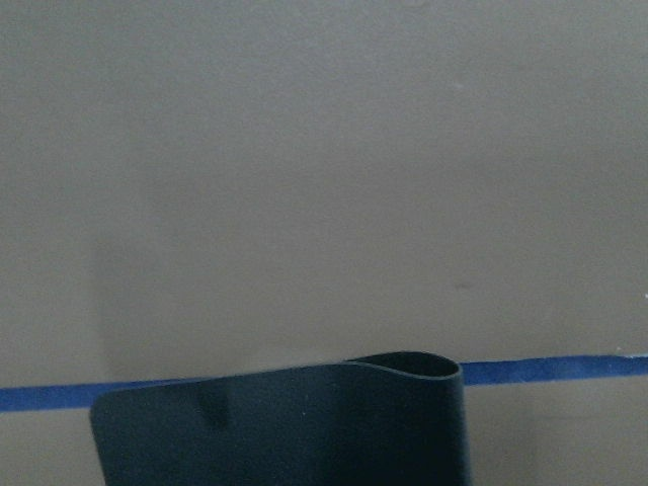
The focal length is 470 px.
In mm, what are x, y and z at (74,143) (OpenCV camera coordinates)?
(-92, -36, 171)

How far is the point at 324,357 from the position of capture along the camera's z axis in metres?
0.187

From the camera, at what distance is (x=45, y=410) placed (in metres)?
0.192

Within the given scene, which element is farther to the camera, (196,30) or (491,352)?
(491,352)

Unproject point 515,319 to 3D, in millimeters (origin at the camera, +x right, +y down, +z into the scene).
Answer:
(75, 31, 185)

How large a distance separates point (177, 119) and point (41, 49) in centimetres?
5.4

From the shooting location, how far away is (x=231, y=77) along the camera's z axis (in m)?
0.169

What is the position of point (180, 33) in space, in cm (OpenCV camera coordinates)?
(-5.1, -7.4, 16.7)

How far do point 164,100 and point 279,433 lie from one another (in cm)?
13.0

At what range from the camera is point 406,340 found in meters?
0.186

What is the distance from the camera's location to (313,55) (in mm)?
168

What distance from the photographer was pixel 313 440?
0.176 metres

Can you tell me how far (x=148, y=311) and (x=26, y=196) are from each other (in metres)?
0.062

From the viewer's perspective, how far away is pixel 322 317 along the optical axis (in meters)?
0.184

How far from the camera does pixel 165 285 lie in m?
0.182

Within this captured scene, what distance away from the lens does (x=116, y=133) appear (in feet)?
0.563

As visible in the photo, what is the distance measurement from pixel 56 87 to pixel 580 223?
0.660ft

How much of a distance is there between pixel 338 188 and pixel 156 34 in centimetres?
8.5

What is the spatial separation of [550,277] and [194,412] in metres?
0.145
